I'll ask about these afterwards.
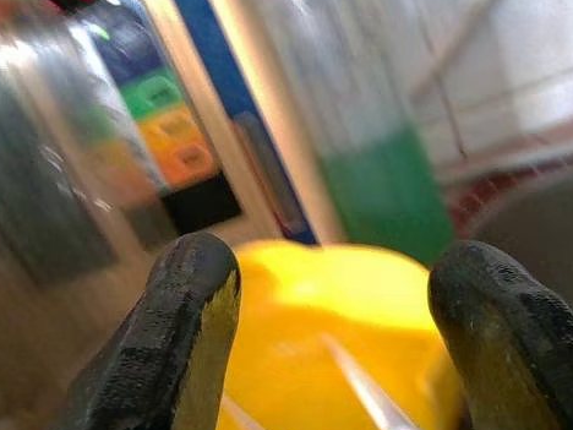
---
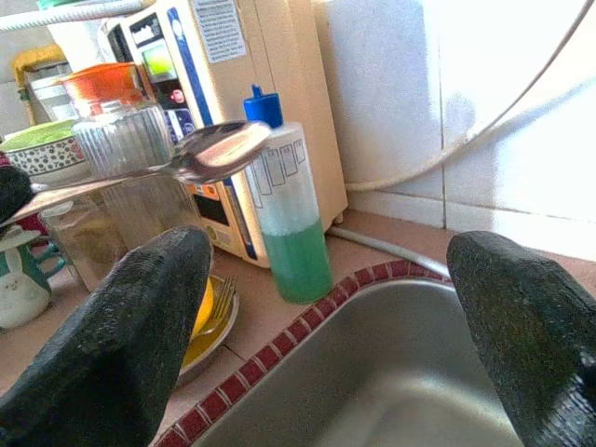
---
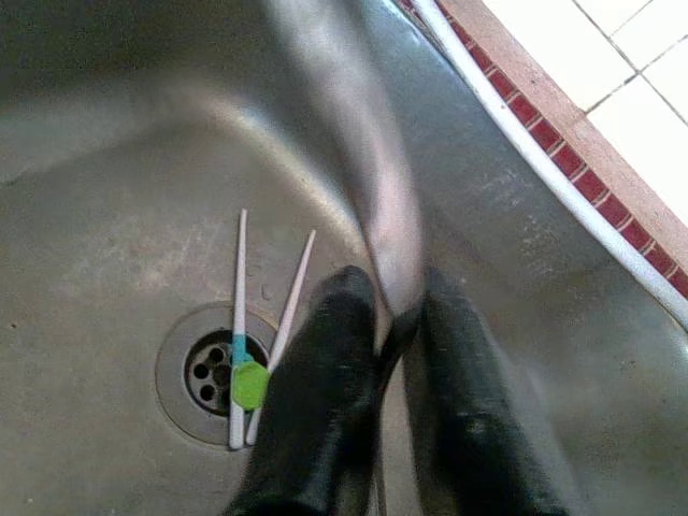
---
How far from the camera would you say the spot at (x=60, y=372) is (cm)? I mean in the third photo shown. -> 21.2 cm.
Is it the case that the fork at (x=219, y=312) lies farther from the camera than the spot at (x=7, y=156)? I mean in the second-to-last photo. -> No.
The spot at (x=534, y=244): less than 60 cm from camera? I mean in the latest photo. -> Yes.
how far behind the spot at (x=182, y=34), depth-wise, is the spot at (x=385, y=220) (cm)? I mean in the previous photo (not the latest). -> 17.5 cm.
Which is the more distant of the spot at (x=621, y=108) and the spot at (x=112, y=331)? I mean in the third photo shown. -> The spot at (x=621, y=108).
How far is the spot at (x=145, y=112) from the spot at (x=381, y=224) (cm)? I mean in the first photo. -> 14.9 cm.
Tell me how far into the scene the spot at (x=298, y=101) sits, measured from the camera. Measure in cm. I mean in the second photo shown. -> 39.0 cm.
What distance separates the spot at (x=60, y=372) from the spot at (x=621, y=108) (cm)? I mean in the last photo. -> 36.8 cm.
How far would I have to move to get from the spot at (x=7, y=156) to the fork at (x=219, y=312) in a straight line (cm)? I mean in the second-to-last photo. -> 30.0 cm.
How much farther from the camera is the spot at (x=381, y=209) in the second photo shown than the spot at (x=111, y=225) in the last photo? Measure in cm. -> 24.6 cm.
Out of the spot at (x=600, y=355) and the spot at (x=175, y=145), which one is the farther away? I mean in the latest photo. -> The spot at (x=175, y=145).
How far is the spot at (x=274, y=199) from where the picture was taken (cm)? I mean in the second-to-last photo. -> 32.4 cm.
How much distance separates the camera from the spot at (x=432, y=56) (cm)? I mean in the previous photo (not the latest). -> 36.6 cm.
